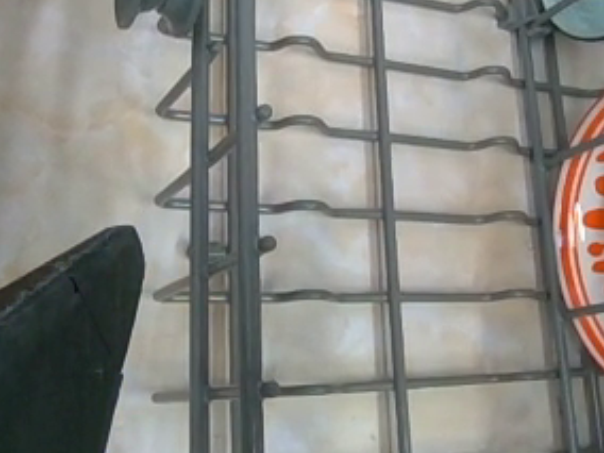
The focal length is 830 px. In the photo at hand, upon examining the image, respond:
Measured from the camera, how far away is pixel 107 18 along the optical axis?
27.1 cm

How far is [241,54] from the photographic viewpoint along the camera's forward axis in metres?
0.18

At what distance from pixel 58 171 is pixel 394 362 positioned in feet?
0.41

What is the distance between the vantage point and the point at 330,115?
0.30 meters

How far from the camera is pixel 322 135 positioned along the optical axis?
0.29 meters

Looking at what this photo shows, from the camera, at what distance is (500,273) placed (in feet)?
1.03

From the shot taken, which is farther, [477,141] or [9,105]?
[477,141]

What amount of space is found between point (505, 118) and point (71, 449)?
24.4 centimetres

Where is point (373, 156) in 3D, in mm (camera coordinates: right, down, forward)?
(26, -26, 300)

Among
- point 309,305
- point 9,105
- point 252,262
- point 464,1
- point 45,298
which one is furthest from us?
point 464,1

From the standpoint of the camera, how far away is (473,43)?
329mm

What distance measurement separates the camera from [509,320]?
310mm

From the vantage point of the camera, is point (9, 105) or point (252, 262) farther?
point (9, 105)

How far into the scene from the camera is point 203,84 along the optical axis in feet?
0.71

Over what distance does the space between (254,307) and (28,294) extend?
2.62 inches

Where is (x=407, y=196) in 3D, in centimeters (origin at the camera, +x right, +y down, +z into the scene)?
(3.9, -1.1, 30.3)

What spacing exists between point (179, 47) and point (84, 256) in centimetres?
15.9

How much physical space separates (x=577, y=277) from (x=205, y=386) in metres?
0.15

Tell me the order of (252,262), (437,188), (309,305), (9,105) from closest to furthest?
1. (252,262)
2. (9,105)
3. (309,305)
4. (437,188)

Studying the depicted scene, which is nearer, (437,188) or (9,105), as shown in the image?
(9,105)

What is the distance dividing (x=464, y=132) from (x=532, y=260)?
0.184 ft

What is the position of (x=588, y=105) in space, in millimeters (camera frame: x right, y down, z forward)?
(123, -52, 345)

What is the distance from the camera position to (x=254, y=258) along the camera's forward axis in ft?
0.58
